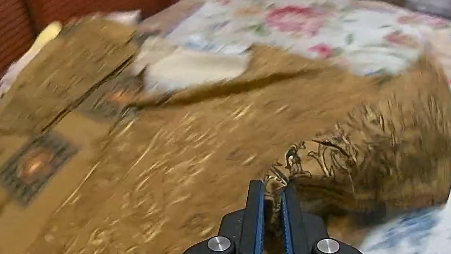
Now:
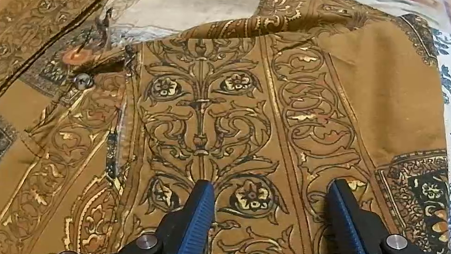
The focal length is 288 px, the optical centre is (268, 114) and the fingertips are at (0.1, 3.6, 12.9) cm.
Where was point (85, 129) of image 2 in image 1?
[136, 142]
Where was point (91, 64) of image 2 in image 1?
[135, 104]
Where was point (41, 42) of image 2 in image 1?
[88, 85]
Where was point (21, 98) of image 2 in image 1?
[78, 124]
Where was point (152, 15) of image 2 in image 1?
[173, 71]
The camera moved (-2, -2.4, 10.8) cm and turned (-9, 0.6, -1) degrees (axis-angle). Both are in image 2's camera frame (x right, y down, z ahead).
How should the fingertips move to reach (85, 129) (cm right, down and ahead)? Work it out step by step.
In image 1: (136, 142)
Lens distortion: too large to triangulate
Depth ≈ 14.8 cm
Right of the camera ≈ -11.0 cm
Down from the camera ≈ 0.9 cm
Offset = (right, down, depth) − fingertips = (-11.0, 0.9, 14.8) − (0.1, 3.6, 12.9) = (-11.1, -2.7, 1.9) cm
Is that point where the fingertips would close? no
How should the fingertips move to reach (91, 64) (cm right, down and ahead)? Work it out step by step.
In image 1: (135, 104)
Lens distortion: too large to triangulate
Depth ≈ 17.4 cm
Right of the camera ≈ -12.6 cm
Down from the camera ≈ -3.5 cm
Offset = (right, down, depth) − fingertips = (-12.6, -3.5, 17.4) − (0.1, 3.6, 12.9) = (-12.7, -7.1, 4.5) cm
Is that point where the fingertips would close? no
